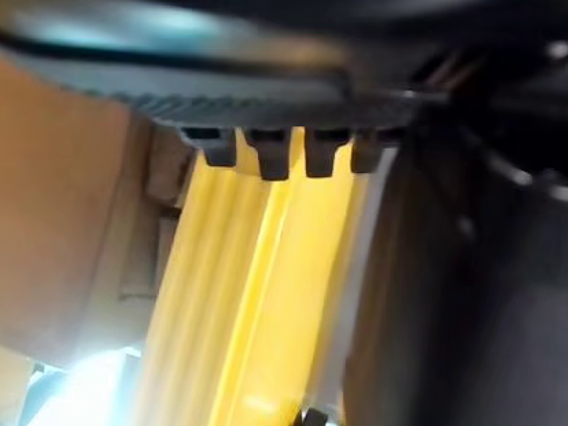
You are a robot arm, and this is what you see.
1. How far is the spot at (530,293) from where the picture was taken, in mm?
41 mm.
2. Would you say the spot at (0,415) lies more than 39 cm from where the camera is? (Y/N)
Y
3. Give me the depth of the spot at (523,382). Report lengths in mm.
It's 44 mm away.
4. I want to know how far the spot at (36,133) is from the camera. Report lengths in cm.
It's 45.5 cm away.
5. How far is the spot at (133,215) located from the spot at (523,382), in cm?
Roughly 47.0 cm in a straight line.
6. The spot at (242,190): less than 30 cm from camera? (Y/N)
Y
